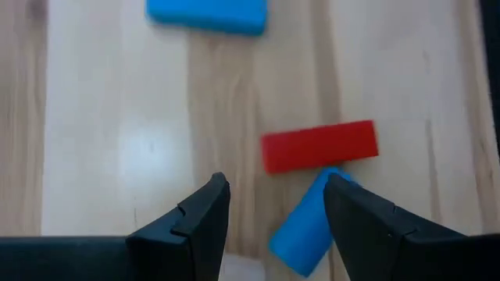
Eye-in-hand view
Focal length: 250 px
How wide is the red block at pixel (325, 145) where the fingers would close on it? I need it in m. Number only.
0.024
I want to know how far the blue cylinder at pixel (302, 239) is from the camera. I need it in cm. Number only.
14.2
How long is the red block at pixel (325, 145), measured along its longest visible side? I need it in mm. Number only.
75
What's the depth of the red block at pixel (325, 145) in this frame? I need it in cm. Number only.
16.0
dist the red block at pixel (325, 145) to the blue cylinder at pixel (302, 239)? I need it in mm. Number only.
59
